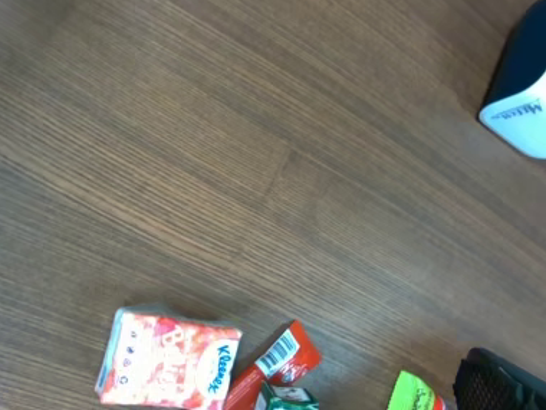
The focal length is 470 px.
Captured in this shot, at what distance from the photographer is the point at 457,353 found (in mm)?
392

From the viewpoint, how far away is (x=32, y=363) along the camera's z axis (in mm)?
250

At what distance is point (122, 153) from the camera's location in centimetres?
27.3

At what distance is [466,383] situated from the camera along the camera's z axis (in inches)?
3.79

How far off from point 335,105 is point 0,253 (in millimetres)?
237

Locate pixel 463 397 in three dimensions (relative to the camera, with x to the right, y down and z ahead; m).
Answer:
(0.038, 0.039, 0.097)

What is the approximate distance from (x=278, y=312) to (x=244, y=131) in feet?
0.407

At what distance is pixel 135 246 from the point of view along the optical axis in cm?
27.6

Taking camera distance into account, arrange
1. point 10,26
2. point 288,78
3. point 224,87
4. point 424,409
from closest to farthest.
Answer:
point 10,26 < point 224,87 < point 288,78 < point 424,409

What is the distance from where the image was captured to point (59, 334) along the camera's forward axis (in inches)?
10.10

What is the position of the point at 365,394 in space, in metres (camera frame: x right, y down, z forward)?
(0.068, 0.141, 0.352)

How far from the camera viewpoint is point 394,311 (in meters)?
0.364

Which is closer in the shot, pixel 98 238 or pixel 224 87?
pixel 98 238

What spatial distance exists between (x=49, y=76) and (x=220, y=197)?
0.407ft

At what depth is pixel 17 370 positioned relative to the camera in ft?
0.810

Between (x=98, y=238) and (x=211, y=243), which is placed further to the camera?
(x=211, y=243)

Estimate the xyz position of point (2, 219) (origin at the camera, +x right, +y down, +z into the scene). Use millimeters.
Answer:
(-149, 8, 243)

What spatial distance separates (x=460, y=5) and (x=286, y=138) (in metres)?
0.196

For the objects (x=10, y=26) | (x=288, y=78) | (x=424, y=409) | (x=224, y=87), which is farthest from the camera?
(x=424, y=409)

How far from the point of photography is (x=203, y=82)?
0.295 metres

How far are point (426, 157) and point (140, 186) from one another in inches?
8.81

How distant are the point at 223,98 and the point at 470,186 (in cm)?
22.2

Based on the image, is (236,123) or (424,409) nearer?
(236,123)
